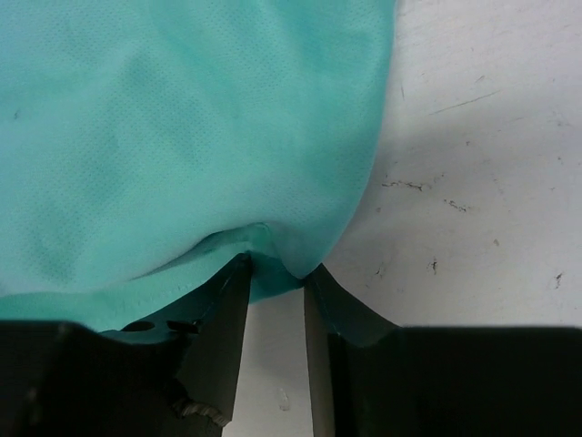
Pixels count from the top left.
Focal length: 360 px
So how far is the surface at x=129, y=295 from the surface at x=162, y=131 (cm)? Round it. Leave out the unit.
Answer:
7
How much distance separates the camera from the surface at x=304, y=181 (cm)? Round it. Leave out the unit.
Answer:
12
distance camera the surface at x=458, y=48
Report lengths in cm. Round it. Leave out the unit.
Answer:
12
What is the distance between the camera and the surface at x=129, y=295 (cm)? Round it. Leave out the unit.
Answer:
15
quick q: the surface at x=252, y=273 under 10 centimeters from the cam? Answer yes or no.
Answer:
No.
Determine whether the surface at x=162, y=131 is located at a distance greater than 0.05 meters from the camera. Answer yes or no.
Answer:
Yes.
